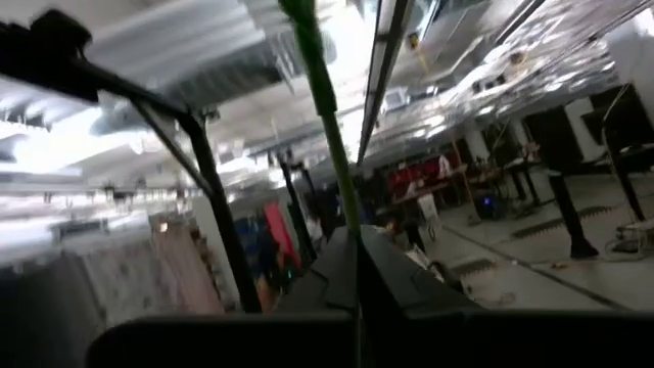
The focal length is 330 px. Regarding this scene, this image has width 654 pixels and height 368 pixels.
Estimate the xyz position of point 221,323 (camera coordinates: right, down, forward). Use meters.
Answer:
(-0.011, 0.014, 0.034)

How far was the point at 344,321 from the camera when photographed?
3.4cm

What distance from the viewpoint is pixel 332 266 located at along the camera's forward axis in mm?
73

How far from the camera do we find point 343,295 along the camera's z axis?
0.06 metres

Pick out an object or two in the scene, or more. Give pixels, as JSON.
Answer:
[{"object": "thin green stem", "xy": [322, 102]}]

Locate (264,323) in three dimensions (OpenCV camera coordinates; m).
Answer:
(-0.006, 0.014, 0.034)

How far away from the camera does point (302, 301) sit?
60 millimetres

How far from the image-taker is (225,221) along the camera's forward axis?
0.88 metres

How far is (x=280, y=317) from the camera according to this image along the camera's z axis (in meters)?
0.04

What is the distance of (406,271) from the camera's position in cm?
7.1

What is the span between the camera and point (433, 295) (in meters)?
0.06
